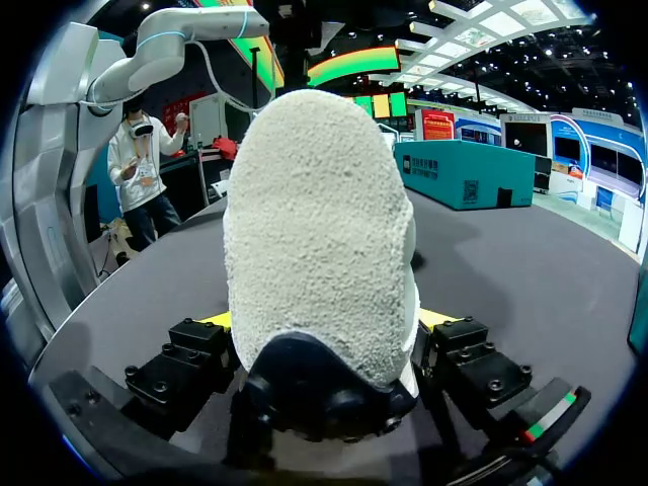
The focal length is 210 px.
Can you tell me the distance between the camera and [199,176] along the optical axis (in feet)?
5.79

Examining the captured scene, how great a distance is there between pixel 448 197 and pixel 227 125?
16.959 feet

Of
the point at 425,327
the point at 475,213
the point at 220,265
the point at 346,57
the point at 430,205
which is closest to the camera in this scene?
the point at 425,327

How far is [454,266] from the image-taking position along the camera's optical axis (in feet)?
0.64

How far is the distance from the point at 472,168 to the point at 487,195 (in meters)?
0.08

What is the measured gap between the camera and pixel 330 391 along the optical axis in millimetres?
45

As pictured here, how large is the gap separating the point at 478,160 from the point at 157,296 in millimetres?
555

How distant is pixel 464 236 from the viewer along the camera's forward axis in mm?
260

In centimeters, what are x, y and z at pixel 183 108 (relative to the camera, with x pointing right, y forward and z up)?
(-340.9, 364.2, 299.1)

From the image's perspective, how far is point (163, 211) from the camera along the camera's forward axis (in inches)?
45.65

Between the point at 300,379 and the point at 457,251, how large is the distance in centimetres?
24.2

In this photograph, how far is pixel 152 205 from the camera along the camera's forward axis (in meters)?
1.07

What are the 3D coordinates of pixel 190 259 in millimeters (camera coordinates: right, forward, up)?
(-191, 258, -36)

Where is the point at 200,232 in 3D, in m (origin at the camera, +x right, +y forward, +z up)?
(-0.245, 0.370, 0.003)

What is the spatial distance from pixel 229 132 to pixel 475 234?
17.420 ft

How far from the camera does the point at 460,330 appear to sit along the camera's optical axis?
0.06m

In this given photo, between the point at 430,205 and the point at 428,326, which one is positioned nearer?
the point at 428,326

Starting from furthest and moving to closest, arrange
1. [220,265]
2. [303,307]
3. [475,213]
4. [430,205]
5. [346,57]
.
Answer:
[346,57] > [430,205] > [475,213] > [220,265] > [303,307]

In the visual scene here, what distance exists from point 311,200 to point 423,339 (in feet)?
0.24

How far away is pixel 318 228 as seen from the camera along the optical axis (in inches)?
2.11

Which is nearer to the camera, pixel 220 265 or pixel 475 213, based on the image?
pixel 220 265

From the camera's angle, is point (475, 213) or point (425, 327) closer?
point (425, 327)

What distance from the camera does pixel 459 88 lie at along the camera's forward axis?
208.93 inches
